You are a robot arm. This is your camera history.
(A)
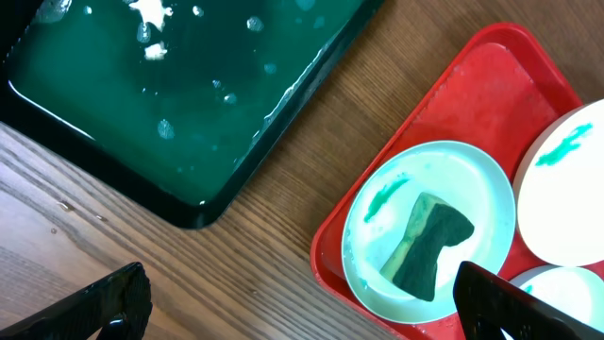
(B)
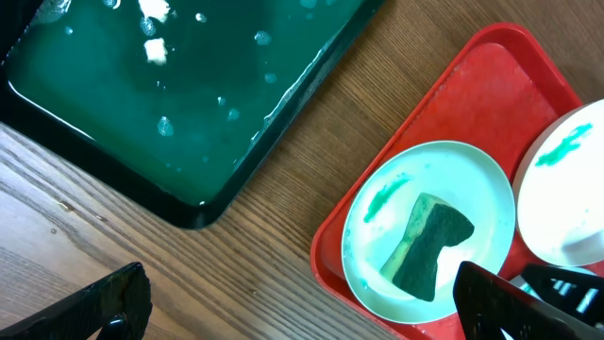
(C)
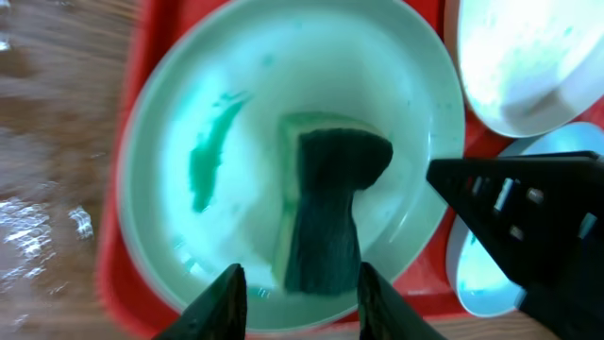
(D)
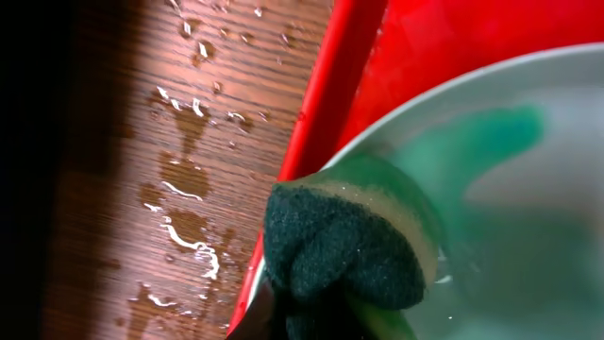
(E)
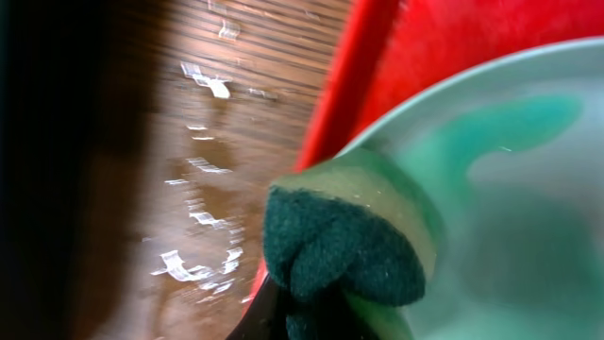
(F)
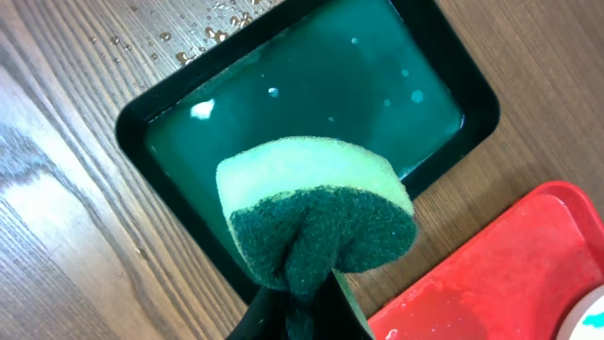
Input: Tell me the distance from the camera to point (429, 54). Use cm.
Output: 28.9
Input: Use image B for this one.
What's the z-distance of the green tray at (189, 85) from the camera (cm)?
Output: 23.8
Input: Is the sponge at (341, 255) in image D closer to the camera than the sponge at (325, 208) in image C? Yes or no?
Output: Yes.
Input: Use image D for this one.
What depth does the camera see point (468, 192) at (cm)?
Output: 10.0
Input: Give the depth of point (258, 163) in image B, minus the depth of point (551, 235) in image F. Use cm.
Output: -7.2
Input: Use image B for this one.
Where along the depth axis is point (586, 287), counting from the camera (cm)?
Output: 24.3
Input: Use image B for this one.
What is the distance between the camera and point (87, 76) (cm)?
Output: 22.2
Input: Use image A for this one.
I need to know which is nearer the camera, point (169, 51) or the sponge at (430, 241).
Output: point (169, 51)
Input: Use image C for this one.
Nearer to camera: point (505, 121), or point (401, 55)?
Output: point (401, 55)
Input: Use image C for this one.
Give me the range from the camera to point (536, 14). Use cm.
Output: 19.9
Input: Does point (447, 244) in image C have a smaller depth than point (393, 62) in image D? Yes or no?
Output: No.
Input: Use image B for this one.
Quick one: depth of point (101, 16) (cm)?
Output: 21.7
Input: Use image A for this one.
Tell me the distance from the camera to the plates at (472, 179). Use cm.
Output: 30.8
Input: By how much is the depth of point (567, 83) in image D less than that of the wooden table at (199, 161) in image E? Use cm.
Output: 2.9
